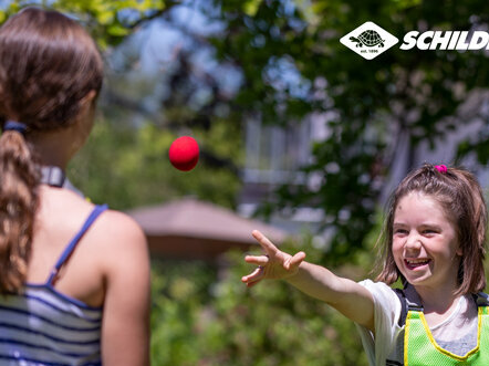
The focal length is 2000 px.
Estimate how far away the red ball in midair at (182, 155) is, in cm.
496.5
